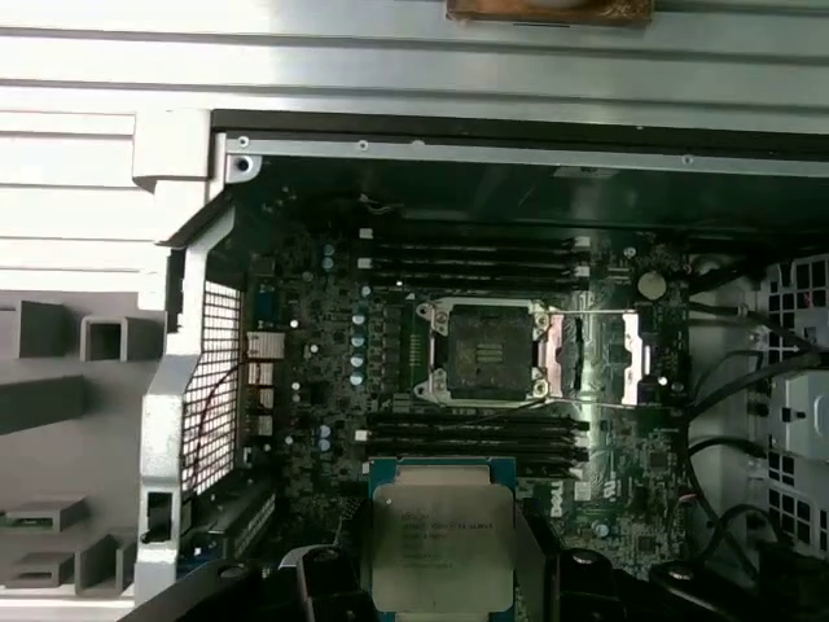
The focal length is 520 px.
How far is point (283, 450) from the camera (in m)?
0.354
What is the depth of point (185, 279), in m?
0.224
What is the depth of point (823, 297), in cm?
32.4
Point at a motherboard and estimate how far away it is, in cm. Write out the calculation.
Pixel: (527, 344)
Edges: (247, 372), (688, 394)
Apparent span = √((688 − 247)² + (394 − 372)²) = 442 px
Real span ≈ 30.3 cm
Depth = focal length × real span ÷ apparent span = 520 × 30.3 ÷ 442 = 35.6 cm
